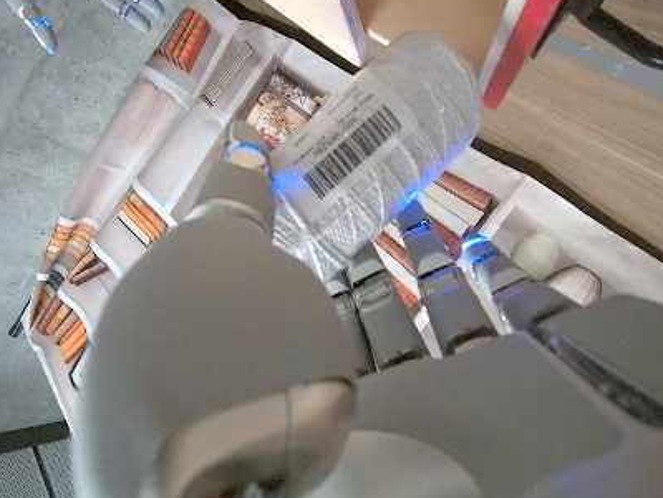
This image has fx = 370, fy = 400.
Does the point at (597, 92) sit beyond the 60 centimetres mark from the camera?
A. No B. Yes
A
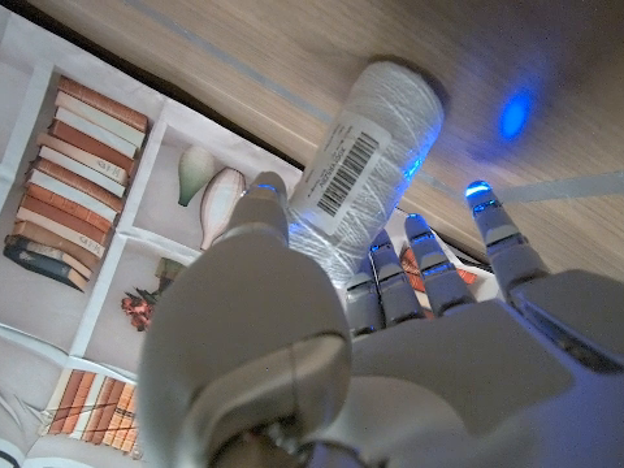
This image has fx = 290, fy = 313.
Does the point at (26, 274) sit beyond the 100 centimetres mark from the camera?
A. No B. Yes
A
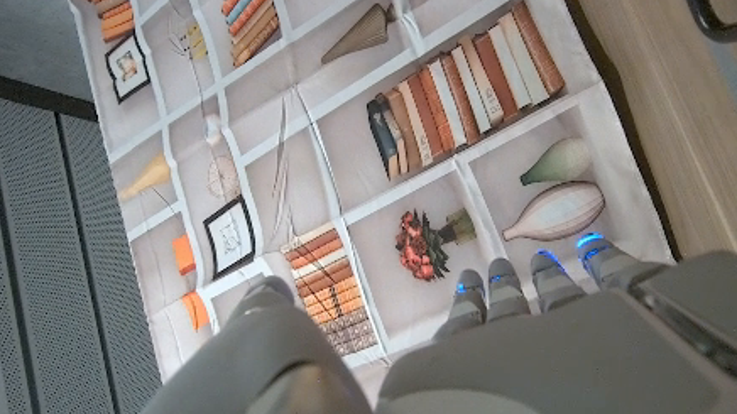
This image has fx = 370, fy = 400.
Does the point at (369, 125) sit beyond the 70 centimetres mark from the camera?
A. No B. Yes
A
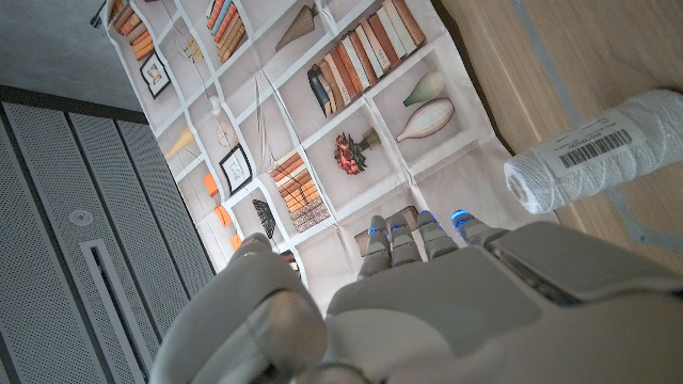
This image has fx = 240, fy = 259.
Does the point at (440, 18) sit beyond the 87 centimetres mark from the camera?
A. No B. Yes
A
